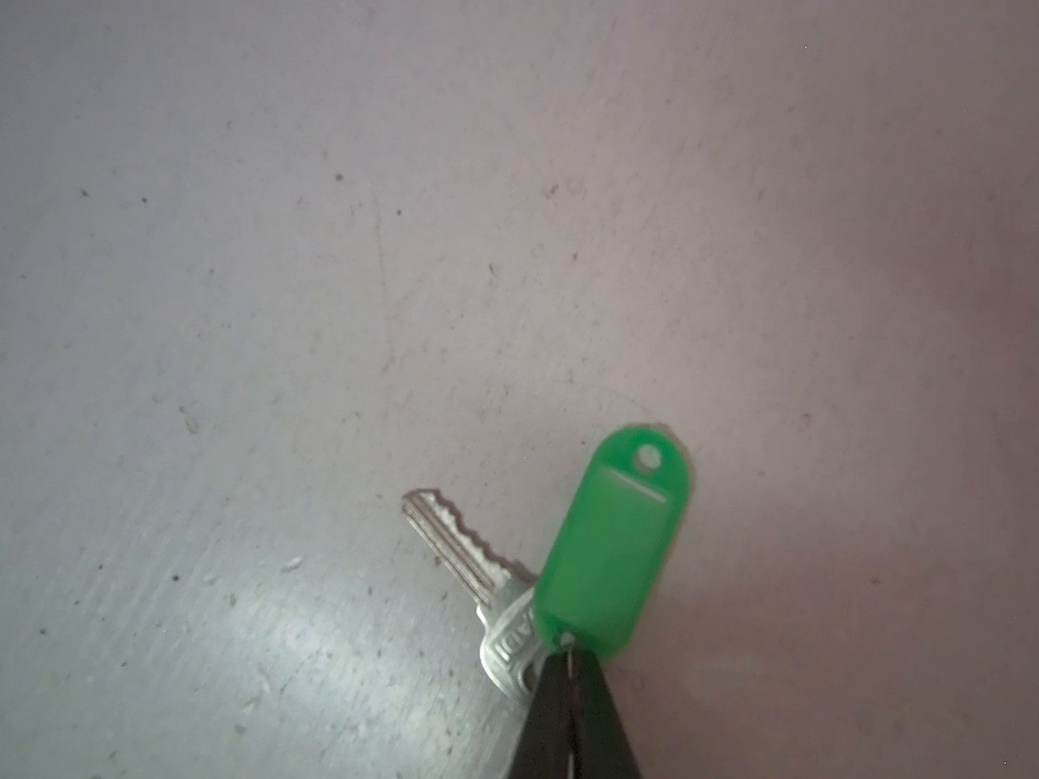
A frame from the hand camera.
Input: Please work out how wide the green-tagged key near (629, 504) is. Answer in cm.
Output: Roughly 2.2 cm.
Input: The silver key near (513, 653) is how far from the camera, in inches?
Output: Roughly 4.1 in.
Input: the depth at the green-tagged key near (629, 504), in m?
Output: The green-tagged key near (629, 504) sits about 0.099 m away.
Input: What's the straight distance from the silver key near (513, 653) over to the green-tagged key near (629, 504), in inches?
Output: Close to 1.6 in.
